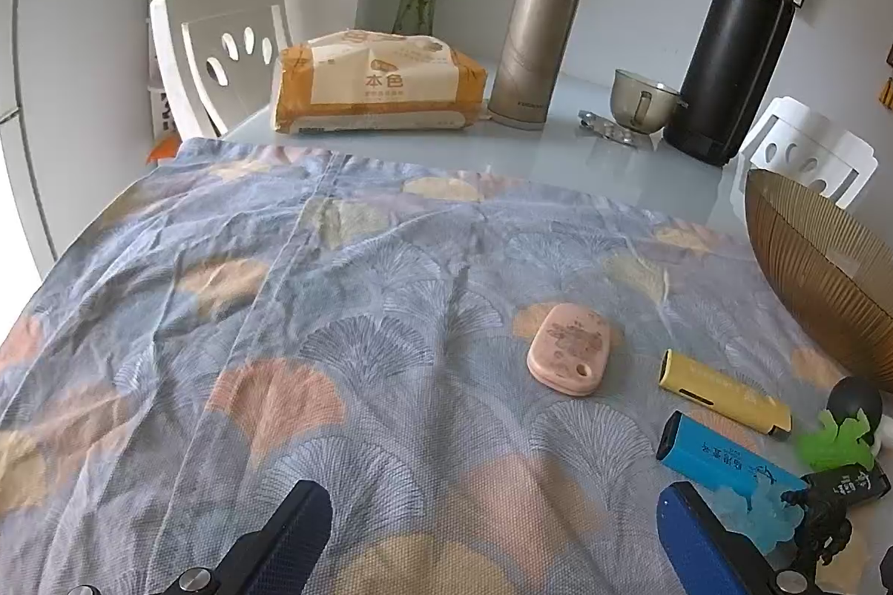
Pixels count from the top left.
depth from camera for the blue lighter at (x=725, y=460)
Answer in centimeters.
About 17.3 centimeters.
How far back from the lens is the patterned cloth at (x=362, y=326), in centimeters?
About 19.6 centimeters.
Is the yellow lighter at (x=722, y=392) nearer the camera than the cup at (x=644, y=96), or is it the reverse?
The yellow lighter.
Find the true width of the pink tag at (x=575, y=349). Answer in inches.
About 1.4 inches.
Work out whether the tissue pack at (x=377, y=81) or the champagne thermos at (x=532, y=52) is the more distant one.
The champagne thermos.
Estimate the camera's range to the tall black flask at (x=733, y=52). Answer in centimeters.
About 45.3 centimeters.
